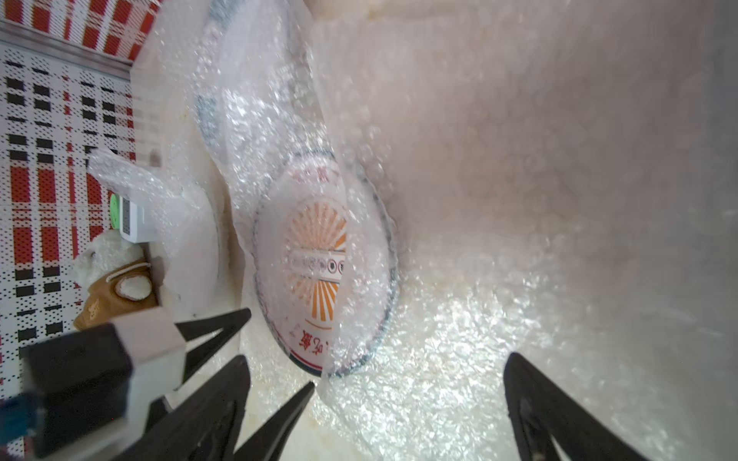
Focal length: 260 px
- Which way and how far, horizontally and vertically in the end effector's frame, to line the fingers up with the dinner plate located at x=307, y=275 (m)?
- Move 0.061m left and 0.060m down.
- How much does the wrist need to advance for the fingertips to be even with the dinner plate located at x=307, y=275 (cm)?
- That'd be 13.8cm.
